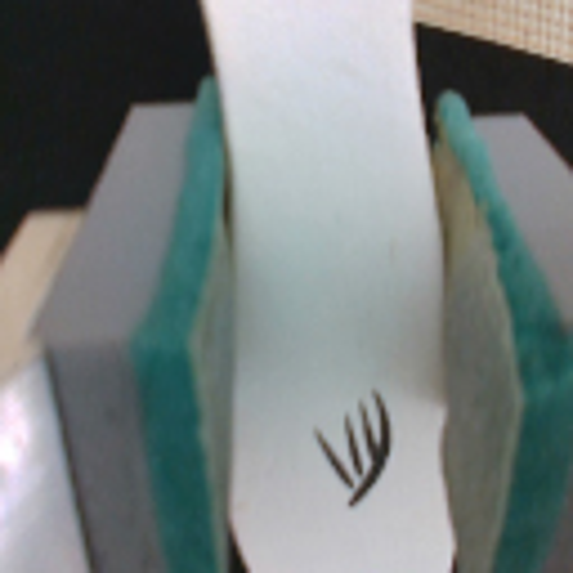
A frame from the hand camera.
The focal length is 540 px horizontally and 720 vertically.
Query: Depth of the spot at (x=539, y=69) from the viewer, in meters? No need to be exact. Return JSON.
Result: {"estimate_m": 0.13}
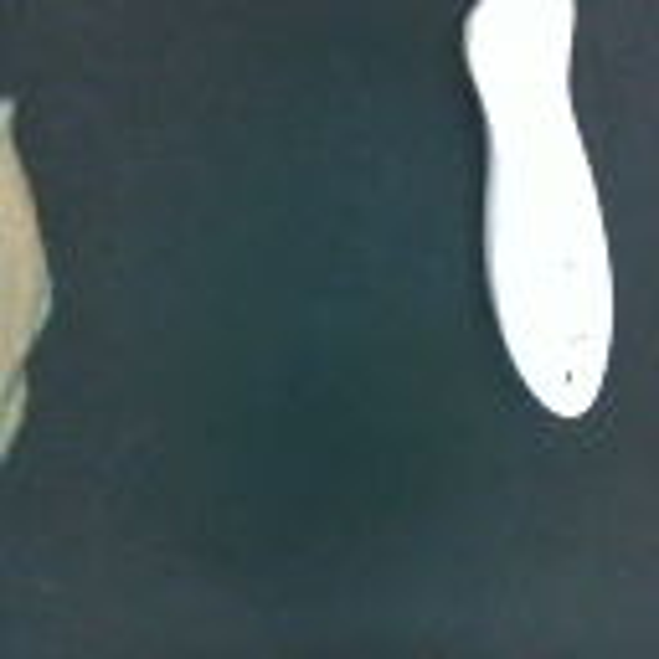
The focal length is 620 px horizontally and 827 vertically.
Query: Depth of the spot at (x=218, y=584) from the viewer, in meters? No need to be exact. Return JSON.
Result: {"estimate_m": 0.23}
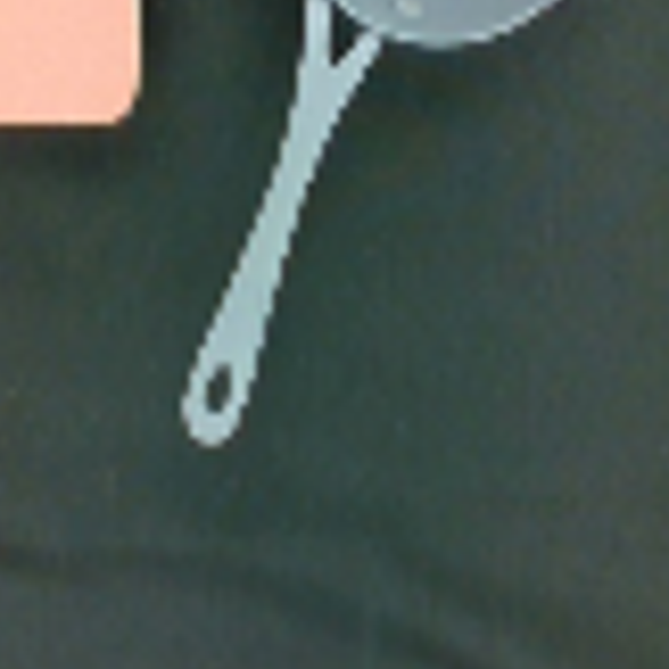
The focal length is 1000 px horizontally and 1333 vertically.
Query: Depth of the spot at (x=94, y=400) from the viewer, in meters? No need to be exact. Return JSON.
Result: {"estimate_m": 0.33}
